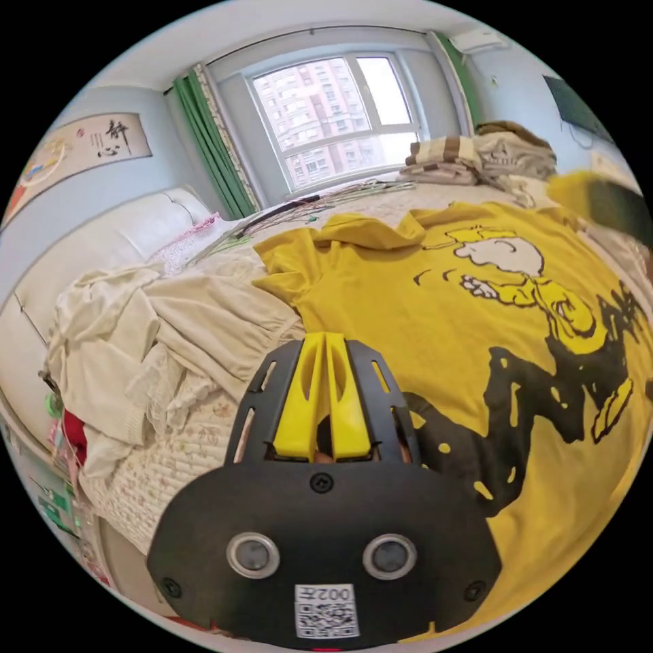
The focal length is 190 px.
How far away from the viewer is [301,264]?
29.3 centimetres

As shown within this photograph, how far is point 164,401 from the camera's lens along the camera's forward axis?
0.150 m

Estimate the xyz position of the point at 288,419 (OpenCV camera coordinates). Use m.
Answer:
(-0.017, 0.035, 0.070)

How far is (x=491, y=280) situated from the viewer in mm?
190

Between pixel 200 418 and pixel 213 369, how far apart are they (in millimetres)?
55

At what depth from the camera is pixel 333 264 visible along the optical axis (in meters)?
0.293

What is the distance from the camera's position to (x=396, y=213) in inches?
19.27

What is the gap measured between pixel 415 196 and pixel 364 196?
0.273m

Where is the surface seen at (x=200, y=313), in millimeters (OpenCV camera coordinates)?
(-172, -23, 219)

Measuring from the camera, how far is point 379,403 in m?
0.076

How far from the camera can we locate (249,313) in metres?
0.224

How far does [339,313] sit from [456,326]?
12.4cm

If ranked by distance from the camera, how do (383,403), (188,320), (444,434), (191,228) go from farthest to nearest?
1. (191,228)
2. (188,320)
3. (444,434)
4. (383,403)

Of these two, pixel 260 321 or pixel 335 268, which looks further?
pixel 335 268

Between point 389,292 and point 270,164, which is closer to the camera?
point 389,292

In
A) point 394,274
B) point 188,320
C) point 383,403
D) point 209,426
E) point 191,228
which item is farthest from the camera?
point 191,228

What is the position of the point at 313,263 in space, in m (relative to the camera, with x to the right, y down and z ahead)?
(-0.026, -0.105, 0.290)

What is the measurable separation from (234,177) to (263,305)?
269.6 cm

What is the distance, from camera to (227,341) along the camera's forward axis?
20.1 centimetres

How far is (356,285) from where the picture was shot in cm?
25.0

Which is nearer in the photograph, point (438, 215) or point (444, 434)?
point (444, 434)

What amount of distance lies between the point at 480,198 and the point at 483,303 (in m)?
0.660

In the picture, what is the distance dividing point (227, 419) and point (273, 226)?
91.2 centimetres
